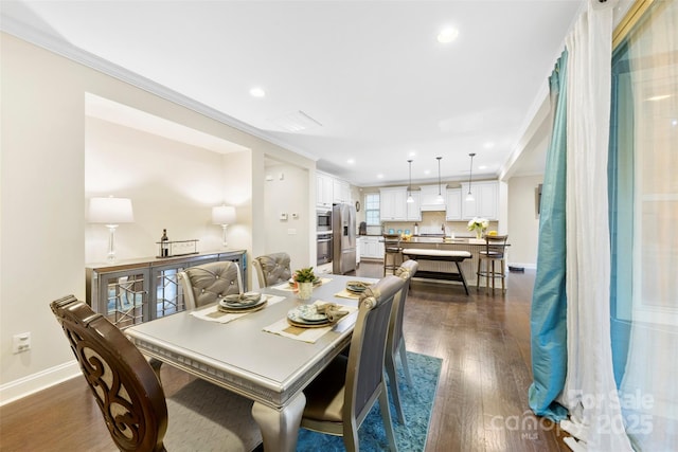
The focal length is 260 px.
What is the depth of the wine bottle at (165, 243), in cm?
308.4
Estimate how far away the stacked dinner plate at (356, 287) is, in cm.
198.5
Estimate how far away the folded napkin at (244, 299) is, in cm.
167.8
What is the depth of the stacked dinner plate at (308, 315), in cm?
137.3
